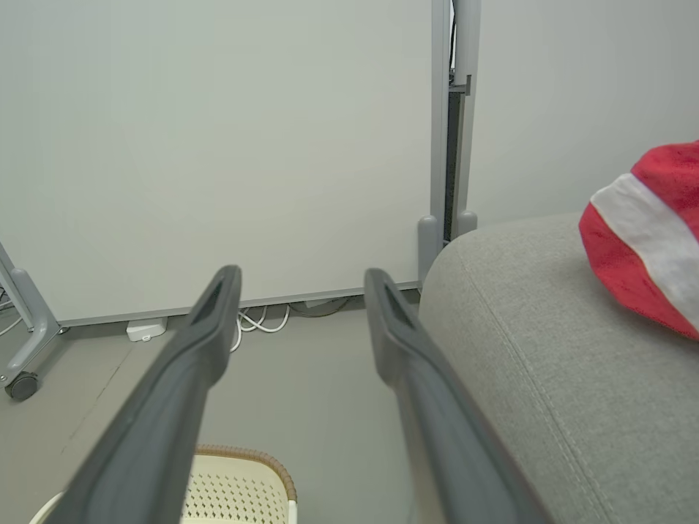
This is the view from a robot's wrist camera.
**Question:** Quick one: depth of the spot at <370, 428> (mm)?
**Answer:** 639

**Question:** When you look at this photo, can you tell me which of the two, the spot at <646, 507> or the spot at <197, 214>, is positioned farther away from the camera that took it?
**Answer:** spot at <197, 214>

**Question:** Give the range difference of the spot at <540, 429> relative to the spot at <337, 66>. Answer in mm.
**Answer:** -359

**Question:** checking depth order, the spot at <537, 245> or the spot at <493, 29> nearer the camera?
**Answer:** spot at <537, 245>

